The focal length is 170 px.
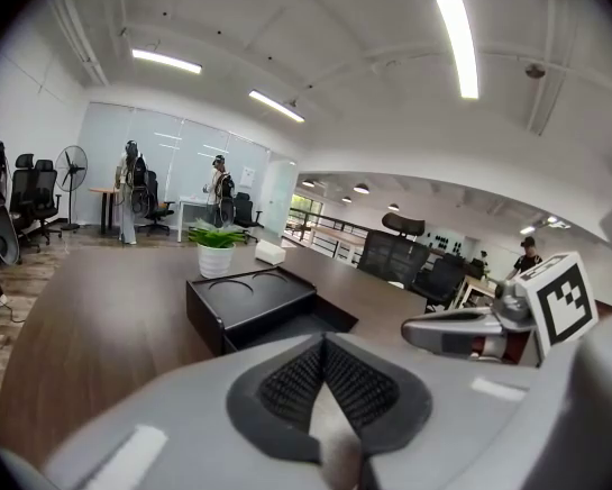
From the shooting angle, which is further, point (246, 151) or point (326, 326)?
point (246, 151)

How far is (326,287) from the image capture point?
23.21 inches

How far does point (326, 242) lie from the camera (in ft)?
13.198

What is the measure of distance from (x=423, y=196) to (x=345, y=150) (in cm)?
229.2

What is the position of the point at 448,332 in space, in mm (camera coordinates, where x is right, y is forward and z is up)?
(129, 112, -78)

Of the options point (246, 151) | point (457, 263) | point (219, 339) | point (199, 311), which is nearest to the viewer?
point (219, 339)

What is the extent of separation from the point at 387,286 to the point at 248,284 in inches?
26.73

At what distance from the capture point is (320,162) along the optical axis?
161.48 inches

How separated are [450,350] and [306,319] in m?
0.302

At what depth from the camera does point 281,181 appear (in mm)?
4799

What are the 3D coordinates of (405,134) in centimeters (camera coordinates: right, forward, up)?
(178.2, 249.9, 205.4)

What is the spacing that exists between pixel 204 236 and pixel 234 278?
6.25 inches

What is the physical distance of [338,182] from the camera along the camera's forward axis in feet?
16.409

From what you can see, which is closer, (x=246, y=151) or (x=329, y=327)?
(x=329, y=327)

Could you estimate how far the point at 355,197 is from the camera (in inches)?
194.98

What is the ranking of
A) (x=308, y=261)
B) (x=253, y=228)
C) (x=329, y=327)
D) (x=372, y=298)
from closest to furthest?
(x=329, y=327)
(x=372, y=298)
(x=308, y=261)
(x=253, y=228)

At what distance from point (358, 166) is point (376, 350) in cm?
375.9

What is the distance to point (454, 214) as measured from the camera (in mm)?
3153

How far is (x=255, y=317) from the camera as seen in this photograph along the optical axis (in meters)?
0.247

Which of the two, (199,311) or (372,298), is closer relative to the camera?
(199,311)

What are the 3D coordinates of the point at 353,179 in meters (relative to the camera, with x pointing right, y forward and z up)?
(1.370, 4.721, 1.956)

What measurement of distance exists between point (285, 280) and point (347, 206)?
5065 mm

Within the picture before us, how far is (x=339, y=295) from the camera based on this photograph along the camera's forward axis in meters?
0.546
